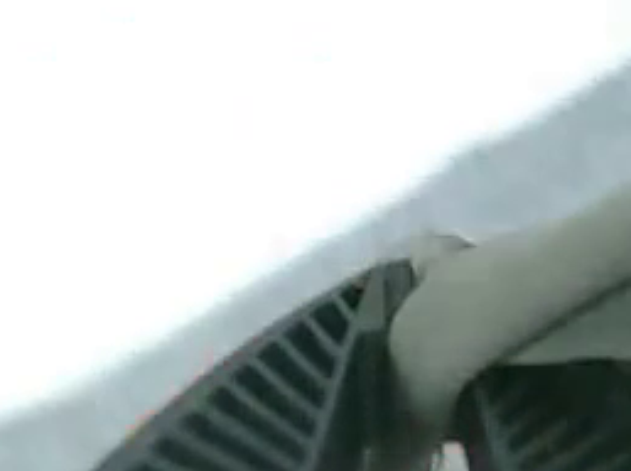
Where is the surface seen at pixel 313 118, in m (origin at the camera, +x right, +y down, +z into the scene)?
(-0.002, -0.058, 0.562)

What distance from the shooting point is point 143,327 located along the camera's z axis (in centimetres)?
64.8

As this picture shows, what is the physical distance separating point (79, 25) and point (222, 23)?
2.44 inches

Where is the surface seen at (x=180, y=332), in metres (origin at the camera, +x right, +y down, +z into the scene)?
(-0.074, 0.053, 0.649)

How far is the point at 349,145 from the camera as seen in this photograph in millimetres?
577

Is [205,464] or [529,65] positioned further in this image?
[529,65]

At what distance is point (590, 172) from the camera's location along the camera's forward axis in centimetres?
52.6

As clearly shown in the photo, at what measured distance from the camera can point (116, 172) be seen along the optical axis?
0.570m

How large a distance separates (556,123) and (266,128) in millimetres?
147

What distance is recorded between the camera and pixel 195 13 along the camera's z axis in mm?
515

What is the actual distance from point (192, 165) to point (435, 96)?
12.7 centimetres

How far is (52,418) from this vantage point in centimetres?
68.1

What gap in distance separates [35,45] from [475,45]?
8.06 inches

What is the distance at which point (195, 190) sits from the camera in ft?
1.914

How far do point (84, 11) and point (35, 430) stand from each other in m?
0.279

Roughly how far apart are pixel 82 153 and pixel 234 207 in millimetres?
82

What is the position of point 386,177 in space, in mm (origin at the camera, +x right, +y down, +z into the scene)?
(37, -30, 594)

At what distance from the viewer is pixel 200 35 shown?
1.714 feet

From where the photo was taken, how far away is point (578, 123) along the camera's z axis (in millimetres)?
547
